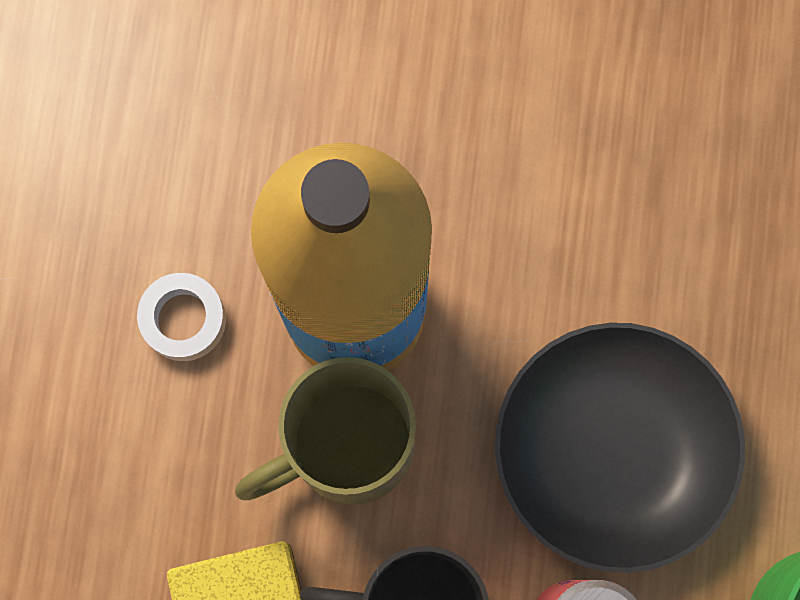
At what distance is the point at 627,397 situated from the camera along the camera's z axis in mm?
1009

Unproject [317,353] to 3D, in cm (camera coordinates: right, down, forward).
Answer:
(-4.7, 3.0, 93.2)

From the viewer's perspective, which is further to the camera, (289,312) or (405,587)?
(405,587)

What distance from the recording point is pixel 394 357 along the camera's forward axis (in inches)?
38.35

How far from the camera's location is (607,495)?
3.278ft

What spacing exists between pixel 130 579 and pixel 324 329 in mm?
263

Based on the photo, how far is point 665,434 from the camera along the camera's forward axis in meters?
1.005

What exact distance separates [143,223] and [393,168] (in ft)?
0.961

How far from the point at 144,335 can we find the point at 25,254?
9.8cm

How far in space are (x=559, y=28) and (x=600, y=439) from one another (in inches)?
10.48

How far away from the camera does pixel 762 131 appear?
3.420ft

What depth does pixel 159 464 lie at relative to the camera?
1.007m

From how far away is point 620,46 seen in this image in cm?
105.2

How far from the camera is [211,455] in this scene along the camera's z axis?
3.306 ft

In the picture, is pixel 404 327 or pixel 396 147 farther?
pixel 396 147

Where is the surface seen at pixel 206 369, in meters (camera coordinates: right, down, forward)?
(-0.120, 0.043, 1.017)
